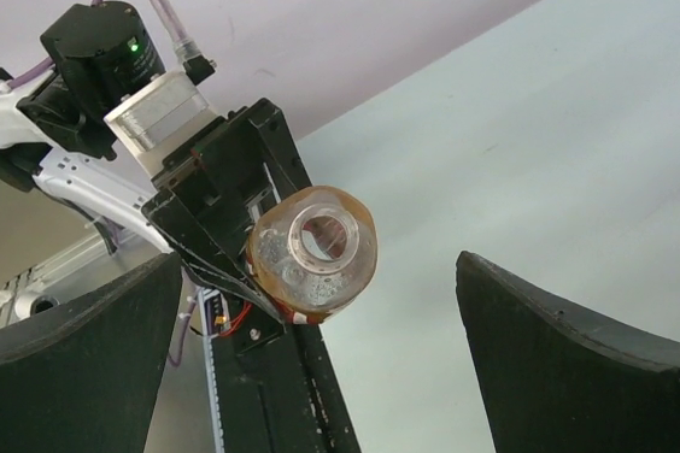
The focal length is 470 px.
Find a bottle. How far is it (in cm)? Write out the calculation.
Position in the image: (311, 251)
Edges: (262, 288), (371, 215)
Span in pixels = sqrt((371 - 262)**2 + (288 - 215)**2) = 131 px
Real span ~ 6.4 cm
Distance from the camera = focal length * real span / span in pixels = 470 * 6.4 / 131 = 23.0 cm
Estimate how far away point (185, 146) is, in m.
0.300
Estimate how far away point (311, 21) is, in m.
0.774
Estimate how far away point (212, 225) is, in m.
0.344
